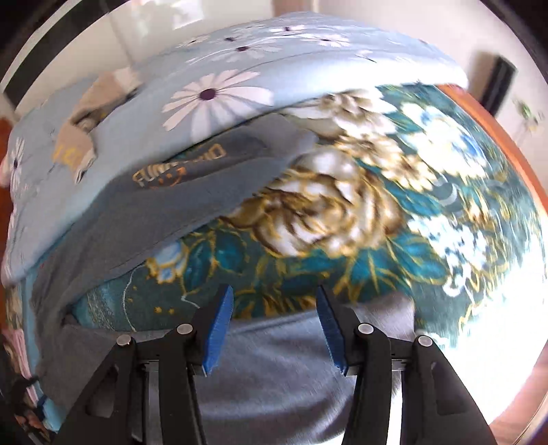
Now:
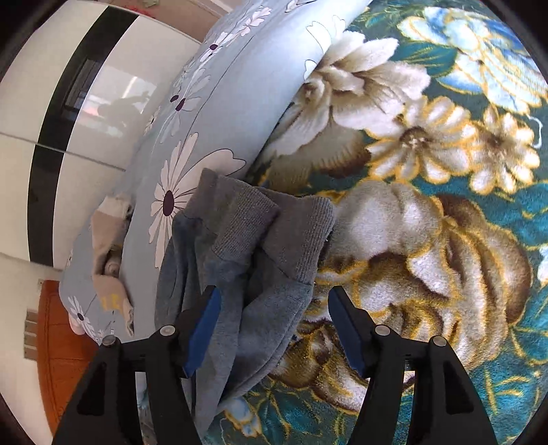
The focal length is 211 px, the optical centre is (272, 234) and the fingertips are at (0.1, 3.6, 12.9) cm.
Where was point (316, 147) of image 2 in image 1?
[317, 123]
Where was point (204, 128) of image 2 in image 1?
[265, 74]
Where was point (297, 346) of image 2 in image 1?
[253, 200]
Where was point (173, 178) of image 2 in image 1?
[221, 85]
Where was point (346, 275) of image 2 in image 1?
[301, 174]
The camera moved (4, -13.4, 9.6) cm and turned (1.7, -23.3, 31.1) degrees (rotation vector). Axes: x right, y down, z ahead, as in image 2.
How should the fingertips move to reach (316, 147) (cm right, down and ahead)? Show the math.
Same point in image 1: (317, 123)
Lens distortion: too large to triangulate
Depth ~ 17.7 cm
Right of the camera ~ 4.0 cm
Down from the camera ~ -7.9 cm
Offset = (right, down, depth) - fingertips = (4.0, -7.9, 17.7) - (0.1, 3.6, 12.9) = (3.9, -11.5, 4.8) cm
Between the fingers? no
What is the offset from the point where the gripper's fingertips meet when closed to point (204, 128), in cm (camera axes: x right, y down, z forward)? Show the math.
Same point in image 1: (265, 74)
Lens distortion: too large to triangulate
Depth ~ 21.2 cm
Right of the camera ~ -7.9 cm
Down from the camera ~ -12.2 cm
Offset = (right, down, depth) - fingertips = (-7.9, -12.2, 21.2) - (0.1, 3.6, 12.9) = (-8.0, -15.8, 8.3) cm
Between the fingers? no
